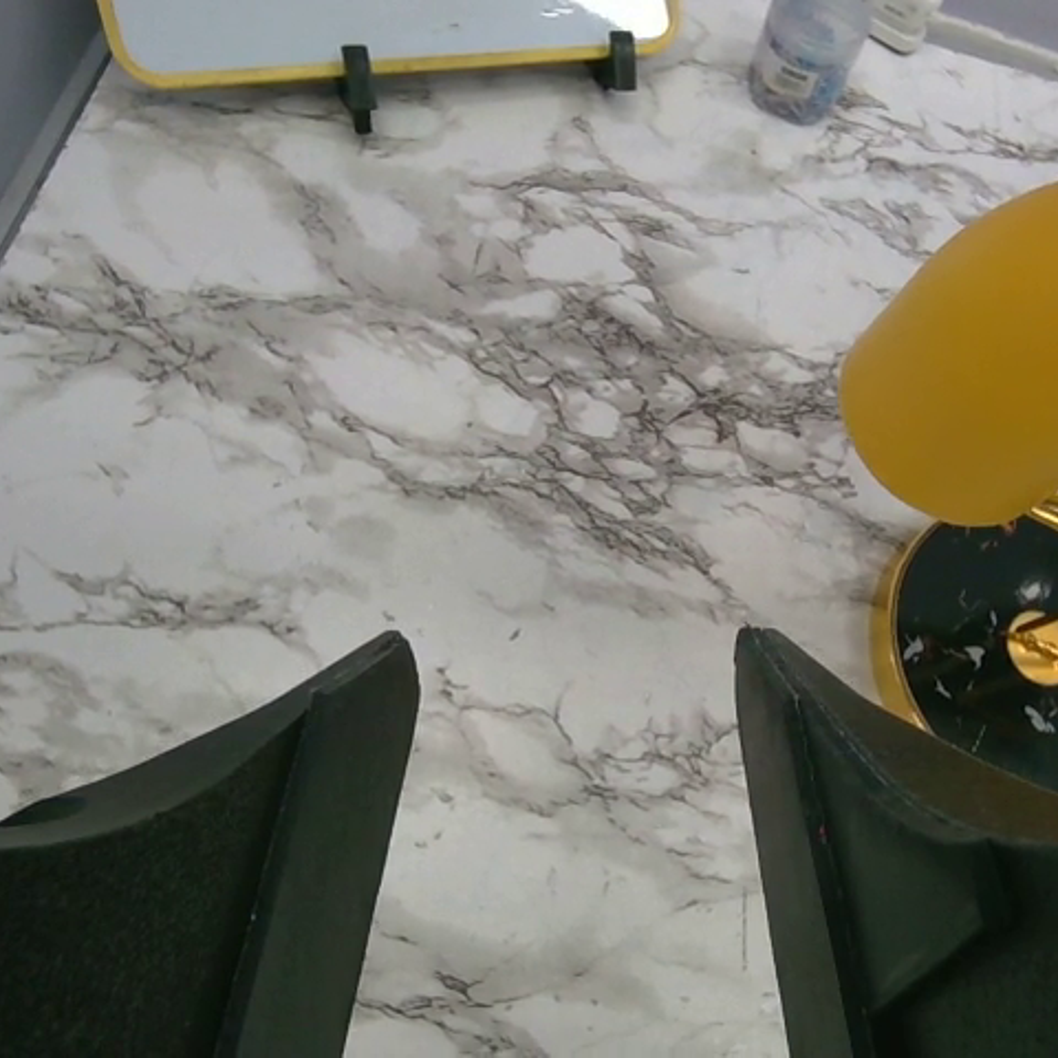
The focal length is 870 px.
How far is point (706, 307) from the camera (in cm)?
46.4
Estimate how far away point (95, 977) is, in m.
0.058
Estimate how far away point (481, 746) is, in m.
0.362
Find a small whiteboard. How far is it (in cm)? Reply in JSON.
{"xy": [170, 42], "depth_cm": 41.7}
